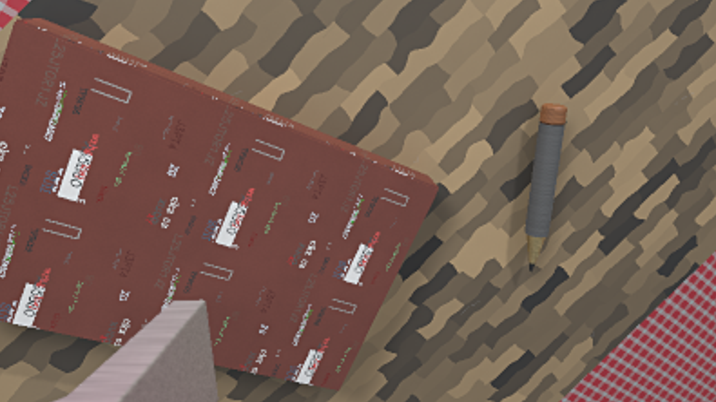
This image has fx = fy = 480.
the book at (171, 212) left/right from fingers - 114 mm to the left
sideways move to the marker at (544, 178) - 54 mm to the right
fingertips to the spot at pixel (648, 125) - 226 mm
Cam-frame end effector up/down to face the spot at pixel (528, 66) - up
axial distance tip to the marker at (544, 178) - 164 mm
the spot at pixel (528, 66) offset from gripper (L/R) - 44 mm to the right
